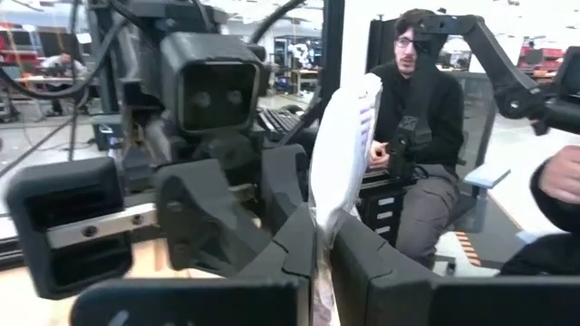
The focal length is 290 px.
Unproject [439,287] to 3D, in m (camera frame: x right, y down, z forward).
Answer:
(0.019, 0.015, 0.037)

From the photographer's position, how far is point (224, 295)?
0.04 metres

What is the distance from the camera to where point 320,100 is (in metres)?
0.62

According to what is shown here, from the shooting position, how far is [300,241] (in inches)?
2.98

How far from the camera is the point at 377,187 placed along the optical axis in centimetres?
83.0

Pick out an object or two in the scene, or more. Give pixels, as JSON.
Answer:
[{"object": "seated person", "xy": [424, 144]}]

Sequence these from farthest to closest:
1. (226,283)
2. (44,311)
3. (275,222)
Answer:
(44,311), (275,222), (226,283)

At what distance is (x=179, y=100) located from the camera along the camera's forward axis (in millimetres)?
149

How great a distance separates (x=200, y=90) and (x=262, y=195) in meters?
0.07

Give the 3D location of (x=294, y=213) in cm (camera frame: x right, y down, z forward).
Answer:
(0.1, 1.6, 9.8)

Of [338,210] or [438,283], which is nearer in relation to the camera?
[438,283]

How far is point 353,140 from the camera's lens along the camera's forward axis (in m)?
0.08

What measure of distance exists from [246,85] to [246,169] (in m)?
0.05

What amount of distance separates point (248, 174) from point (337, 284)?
10.4 centimetres

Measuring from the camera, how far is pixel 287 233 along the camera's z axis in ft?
0.26

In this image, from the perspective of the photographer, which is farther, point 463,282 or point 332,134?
point 332,134

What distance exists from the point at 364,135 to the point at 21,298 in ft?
1.98

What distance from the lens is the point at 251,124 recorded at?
16.9 cm
